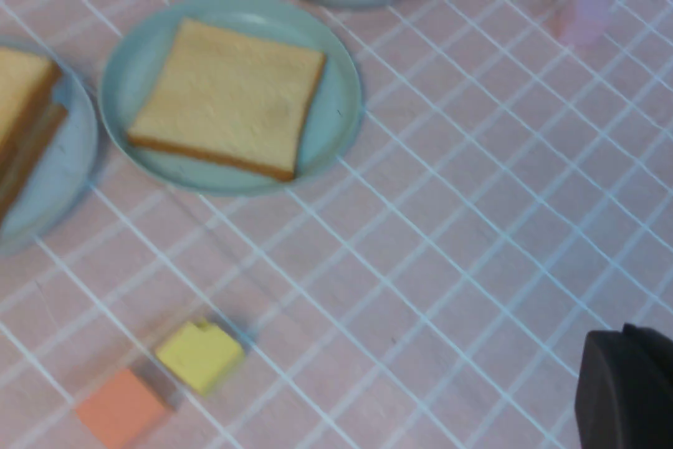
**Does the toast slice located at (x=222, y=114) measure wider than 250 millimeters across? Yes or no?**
no

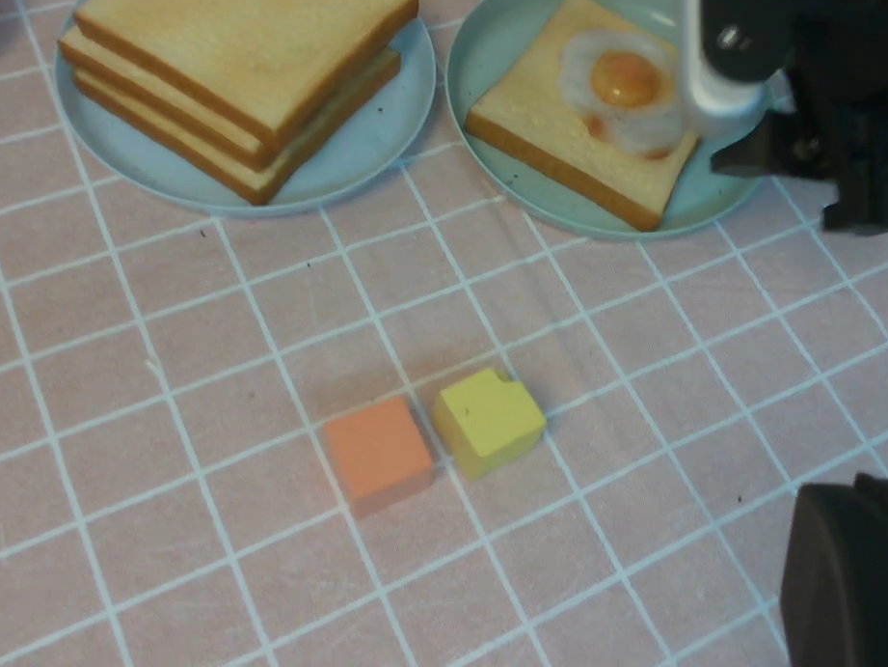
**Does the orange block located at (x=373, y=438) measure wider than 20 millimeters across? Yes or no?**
yes

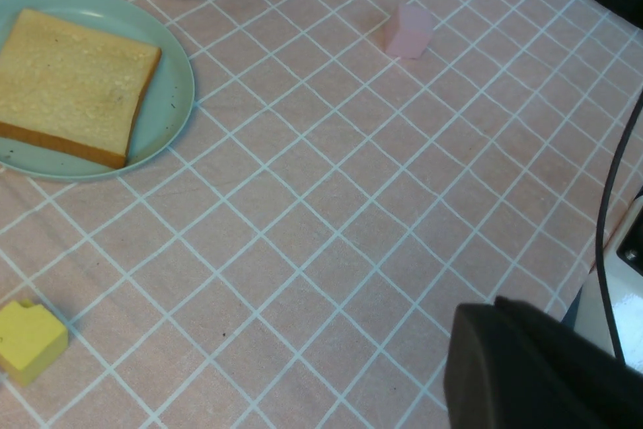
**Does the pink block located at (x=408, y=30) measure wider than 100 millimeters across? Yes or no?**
no

